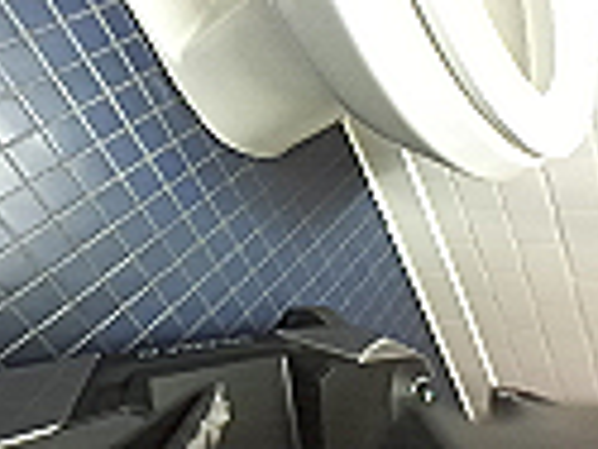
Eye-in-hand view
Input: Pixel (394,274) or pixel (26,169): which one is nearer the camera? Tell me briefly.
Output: Looks like pixel (26,169).
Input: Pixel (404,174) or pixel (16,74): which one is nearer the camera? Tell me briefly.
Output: Looks like pixel (16,74).
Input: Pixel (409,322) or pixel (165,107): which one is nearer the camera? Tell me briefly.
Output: Looks like pixel (165,107).
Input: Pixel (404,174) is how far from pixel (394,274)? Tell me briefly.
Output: About 253mm apart.
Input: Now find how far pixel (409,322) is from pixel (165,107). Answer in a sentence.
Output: They're about 761mm apart.
